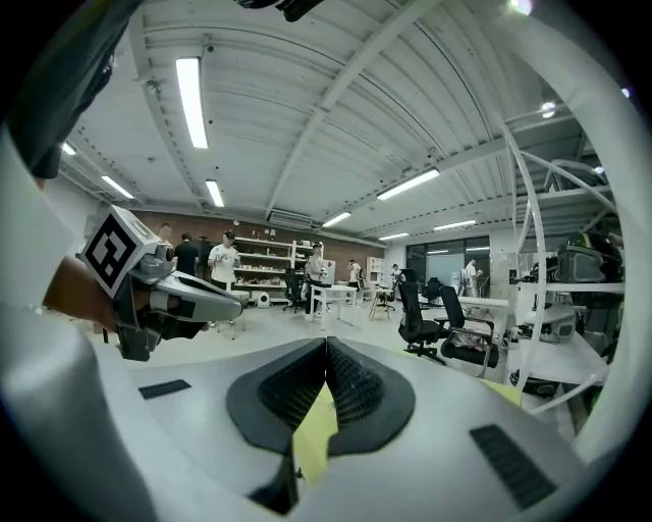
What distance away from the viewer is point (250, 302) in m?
3.957

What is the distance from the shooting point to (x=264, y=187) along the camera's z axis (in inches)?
121.22

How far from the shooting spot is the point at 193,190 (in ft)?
9.033

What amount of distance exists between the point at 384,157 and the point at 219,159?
2.802 metres

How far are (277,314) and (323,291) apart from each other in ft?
4.951

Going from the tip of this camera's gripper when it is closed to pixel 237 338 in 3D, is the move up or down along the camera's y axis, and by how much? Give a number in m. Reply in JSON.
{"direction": "down", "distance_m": 1.056}

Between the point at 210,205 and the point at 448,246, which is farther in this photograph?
the point at 448,246

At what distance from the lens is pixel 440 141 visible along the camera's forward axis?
58.82 inches

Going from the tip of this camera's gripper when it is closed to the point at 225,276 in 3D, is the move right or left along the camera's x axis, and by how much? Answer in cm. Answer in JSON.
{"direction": "left", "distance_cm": 159.1}

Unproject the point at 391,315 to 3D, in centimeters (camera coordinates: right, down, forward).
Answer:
(171.4, 143.0, 388.8)

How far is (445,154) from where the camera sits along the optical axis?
5.576 ft

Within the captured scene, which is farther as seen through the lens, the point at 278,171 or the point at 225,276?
the point at 278,171

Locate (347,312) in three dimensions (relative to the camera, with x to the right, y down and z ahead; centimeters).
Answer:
(52.9, 135.5, 407.0)

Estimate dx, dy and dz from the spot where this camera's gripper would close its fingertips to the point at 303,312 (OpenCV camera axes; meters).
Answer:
(-0.640, 1.209, 3.675)

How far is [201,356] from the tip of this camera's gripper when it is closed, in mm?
2148

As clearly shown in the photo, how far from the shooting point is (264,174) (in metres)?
2.631

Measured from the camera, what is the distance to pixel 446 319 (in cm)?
130.2

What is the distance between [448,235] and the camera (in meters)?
4.434

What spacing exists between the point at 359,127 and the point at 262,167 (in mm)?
1809

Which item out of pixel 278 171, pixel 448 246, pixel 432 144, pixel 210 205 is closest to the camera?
pixel 432 144

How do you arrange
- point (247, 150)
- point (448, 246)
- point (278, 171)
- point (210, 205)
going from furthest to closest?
1. point (448, 246)
2. point (210, 205)
3. point (278, 171)
4. point (247, 150)

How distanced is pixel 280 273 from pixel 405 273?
11.982 ft

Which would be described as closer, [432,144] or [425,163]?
[432,144]

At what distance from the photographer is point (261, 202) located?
148.75 inches

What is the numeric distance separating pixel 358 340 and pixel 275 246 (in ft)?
11.315

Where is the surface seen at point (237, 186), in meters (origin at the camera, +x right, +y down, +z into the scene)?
(-2.032, -1.724, 2.949)

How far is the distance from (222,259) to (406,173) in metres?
3.025
